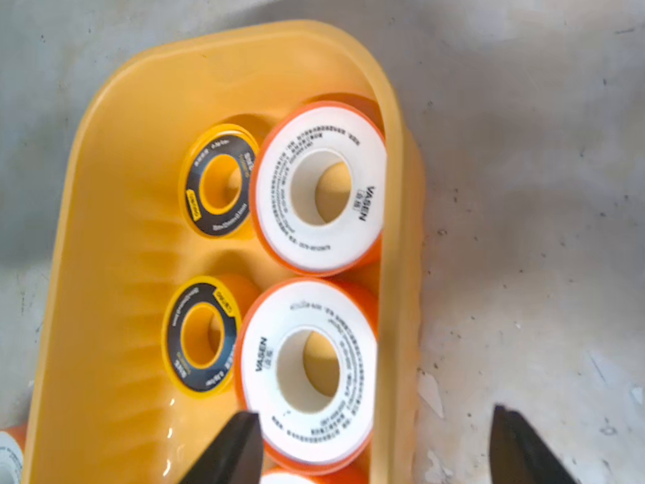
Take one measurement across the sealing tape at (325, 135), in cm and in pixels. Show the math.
Real size: about 6.9 cm
Opposite edges: (313, 274), (321, 102)
Apparent size = sqrt((321 - 313)^2 + (274 - 102)^2) = 172 px
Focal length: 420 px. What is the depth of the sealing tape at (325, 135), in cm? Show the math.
Distance = focal length * real size / apparent size = 420 * 6.9 / 172 = 16.8 cm
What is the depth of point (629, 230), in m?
0.16
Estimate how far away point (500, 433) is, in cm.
8.3
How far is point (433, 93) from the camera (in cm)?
19.6
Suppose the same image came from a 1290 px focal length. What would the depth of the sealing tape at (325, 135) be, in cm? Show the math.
Distance = focal length * real size / apparent size = 1290 * 6.9 / 172 = 51.8 cm
